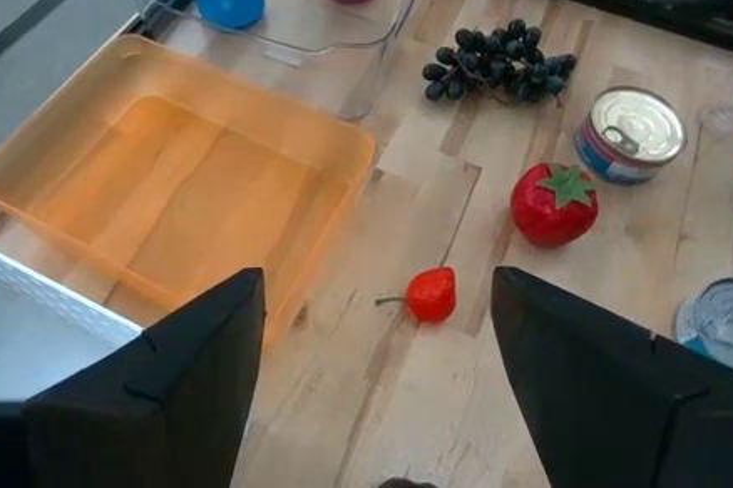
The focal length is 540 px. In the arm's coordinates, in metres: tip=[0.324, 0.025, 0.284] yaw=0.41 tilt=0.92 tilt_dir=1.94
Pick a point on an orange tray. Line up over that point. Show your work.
Orange tray: pixel (178, 188)
Going straight down, the gripper lands at: (326, 462)
Offset right in the picture ≈ -0.130 m
Offset up in the picture ≈ 0.216 m
Picture right, in the arm's axes = (cos(yaw), sin(yaw)) = (cos(0.41), sin(0.41)) = (0.917, 0.399)
Picture up, in the arm's axes = (-sin(yaw), cos(yaw)) = (-0.399, 0.917)
Move = offset right × picture right + offset up × picture up = -0.130 × (0.917, 0.399) + 0.216 × (-0.399, 0.917) = (-0.205, 0.146) m
Goal = tip + move = (0.324, 0.025) + (-0.205, 0.146) = (0.119, 0.171) m
Length of the move = √((-0.205)² + 0.146²) = 0.252 m
Lined up before moving (within 0.02 m)? 0.252 ≥ 0.02, so no
